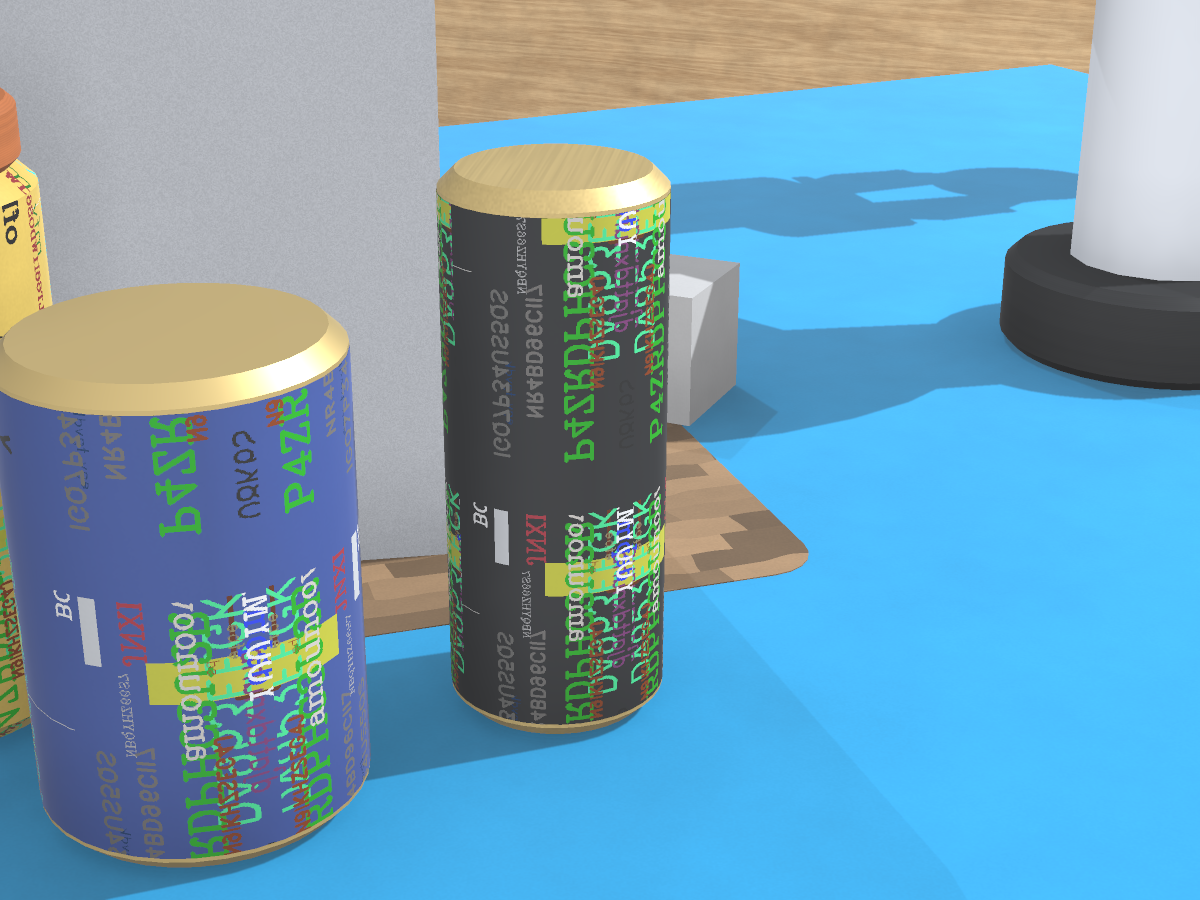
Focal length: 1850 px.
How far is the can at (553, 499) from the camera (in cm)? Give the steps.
Real span ≈ 13.9 cm
Endpoints: (553, 144), (553, 733)
Span in the image = 733 - 144 = 589 px
Distance = focal length × real span / span in the image = 1850 × 13.9 / 589 = 43.7 cm
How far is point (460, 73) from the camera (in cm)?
382.9
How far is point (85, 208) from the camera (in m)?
0.483
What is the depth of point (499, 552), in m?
0.426
